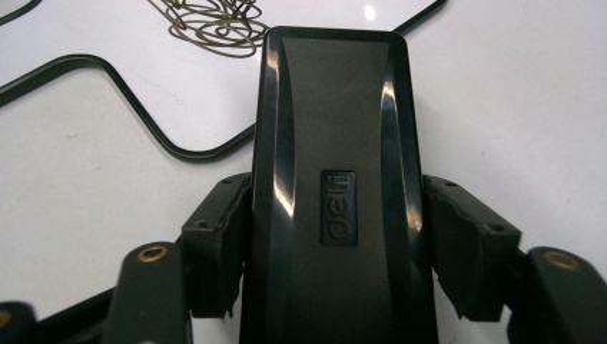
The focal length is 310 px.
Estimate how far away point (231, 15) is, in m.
0.147
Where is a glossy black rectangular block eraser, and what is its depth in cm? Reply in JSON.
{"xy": [337, 194], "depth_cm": 7.7}
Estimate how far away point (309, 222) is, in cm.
7.6
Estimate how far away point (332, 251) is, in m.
0.074
